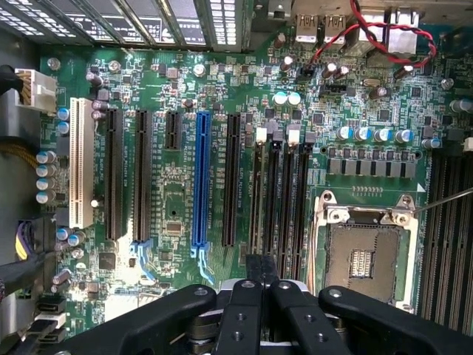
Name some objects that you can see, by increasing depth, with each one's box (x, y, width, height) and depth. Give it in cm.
1. white power connector: [15, 69, 42, 45], 18.2 cm
2. green motherboard: [41, 27, 431, 309], 19.5 cm

